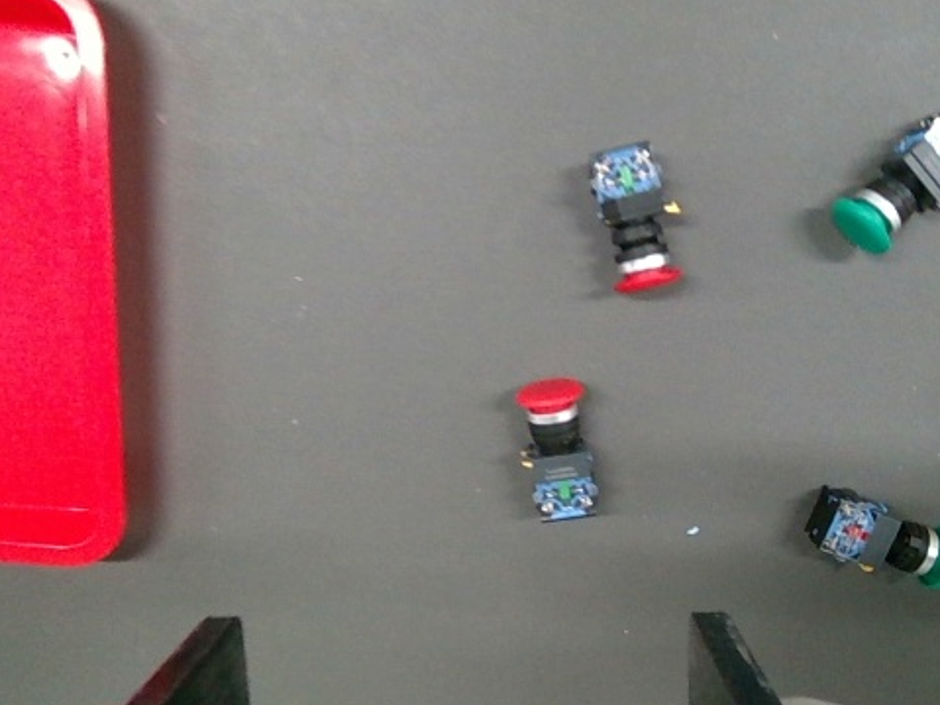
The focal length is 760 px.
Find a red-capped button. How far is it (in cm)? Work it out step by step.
Position in the image: (544, 397)
Endpoints: (517, 395), (581, 395)
Span in pixels = 581 - 517 = 64 px
Real span ≈ 3.7 cm
Distance from the camera = focal length · real span / span in pixels = 760 · 3.7 / 64 = 43.9 cm
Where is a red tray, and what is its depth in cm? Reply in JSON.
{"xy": [4, 452], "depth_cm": 46.8}
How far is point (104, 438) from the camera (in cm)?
43.9
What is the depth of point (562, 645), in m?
0.49
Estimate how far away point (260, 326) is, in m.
0.45
